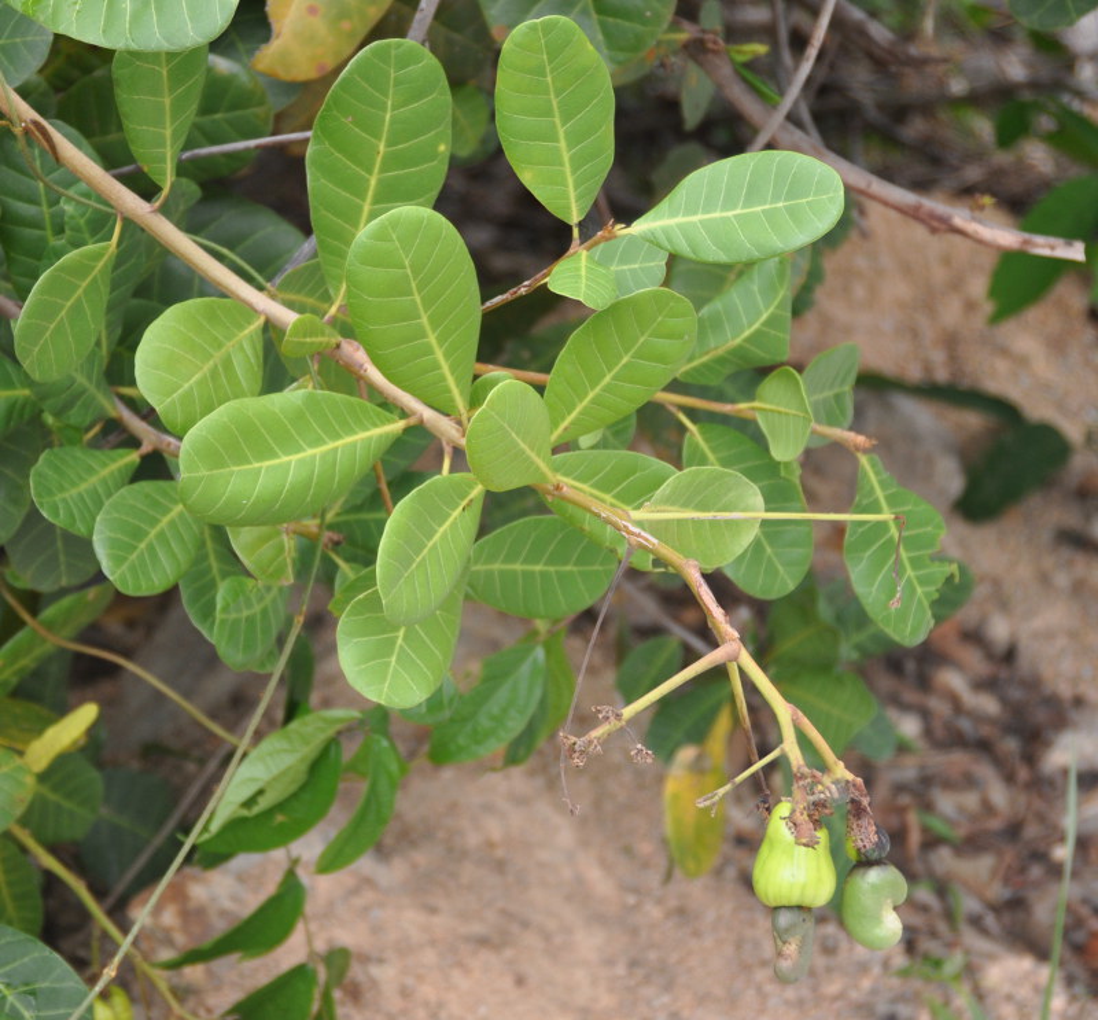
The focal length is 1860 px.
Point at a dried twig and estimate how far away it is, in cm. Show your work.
Position in the image: (862, 177)
Opposite edges: (686, 51), (1084, 260)
Apparent size = sqrt((1084 - 686)^2 + (260 - 51)^2) = 450 px
Real size: about 27.2 cm
Depth = focal length * real size / apparent size = 1860 * 27.2 / 450 = 112.4 cm
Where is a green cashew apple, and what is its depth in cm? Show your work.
Position in the image: (792, 865)
Opposite edges: (770, 813), (810, 906)
Apparent size = sqrt((810 - 770)^2 + (906 - 813)^2) = 101 px
Real size: about 4.1 cm
Depth = focal length * real size / apparent size = 1860 * 4.1 / 101 = 75.5 cm
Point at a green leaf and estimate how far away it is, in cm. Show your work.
Position in the image: (376, 146)
Opposite edges: (324, 275), (417, 44)
Apparent size = sqrt((417 - 324)^2 + (275 - 44)^2) = 249 px
Real size: about 11.6 cm
Depth = focal length * real size / apparent size = 1860 * 11.6 / 249 = 86.7 cm
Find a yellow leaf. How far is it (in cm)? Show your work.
Position in the image: (61, 737)
Opposite edges: (26, 766), (98, 706)
Apparent size = sqrt((98 - 26)^2 + (766 - 706)^2) = 94 px
Real size: about 5.3 cm
Depth = focal length * real size / apparent size = 1860 * 5.3 / 94 = 104.9 cm
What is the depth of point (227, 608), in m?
0.939
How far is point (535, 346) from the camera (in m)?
1.317
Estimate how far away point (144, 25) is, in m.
0.816
